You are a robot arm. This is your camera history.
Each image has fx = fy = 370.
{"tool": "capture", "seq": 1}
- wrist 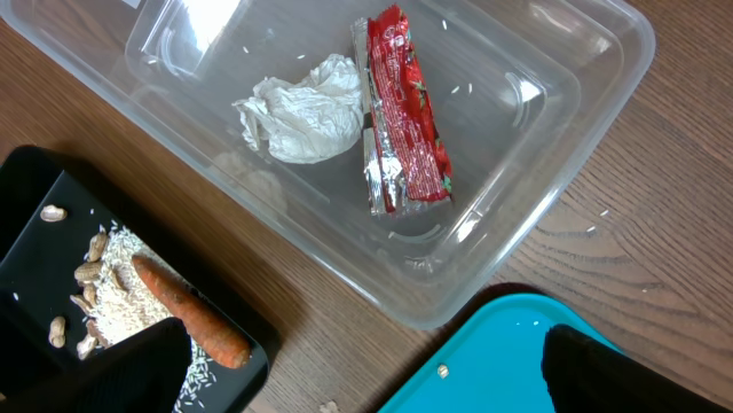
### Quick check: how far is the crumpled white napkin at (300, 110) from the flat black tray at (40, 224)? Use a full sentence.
The crumpled white napkin at (300, 110) and the flat black tray at (40, 224) sit about 10.8 in from each other.

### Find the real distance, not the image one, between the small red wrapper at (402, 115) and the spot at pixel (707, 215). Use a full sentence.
The actual distance between the small red wrapper at (402, 115) and the spot at pixel (707, 215) is close to 9.2 in.

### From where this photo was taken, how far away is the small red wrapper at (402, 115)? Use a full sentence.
From where the picture was taken, the small red wrapper at (402, 115) is about 9.4 in away.

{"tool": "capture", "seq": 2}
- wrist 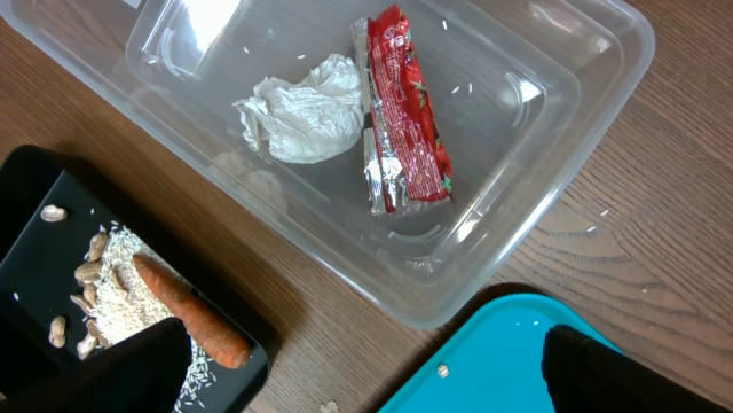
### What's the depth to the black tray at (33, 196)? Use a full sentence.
The estimated depth of the black tray at (33, 196) from the camera is 12.9 in.

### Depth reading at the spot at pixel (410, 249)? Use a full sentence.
From the lens, the spot at pixel (410, 249) is about 11.4 in away.

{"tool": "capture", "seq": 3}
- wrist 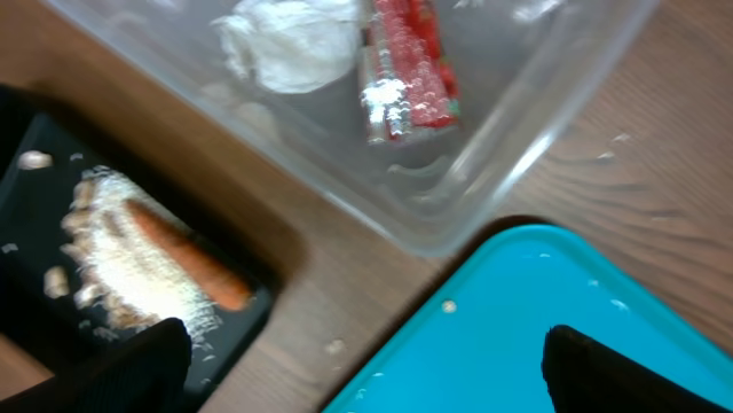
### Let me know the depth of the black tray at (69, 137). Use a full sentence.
From where the picture was taken, the black tray at (69, 137) is about 11.9 in away.

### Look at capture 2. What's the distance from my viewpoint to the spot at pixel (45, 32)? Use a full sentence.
The camera is separated from the spot at pixel (45, 32) by 12.6 in.

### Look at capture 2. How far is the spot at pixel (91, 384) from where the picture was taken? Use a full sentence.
The z-distance from the camera to the spot at pixel (91, 384) is 2.5 in.

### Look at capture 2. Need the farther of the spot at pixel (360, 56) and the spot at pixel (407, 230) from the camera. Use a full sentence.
Between the spot at pixel (360, 56) and the spot at pixel (407, 230), the object deeper in the scene is the spot at pixel (407, 230).

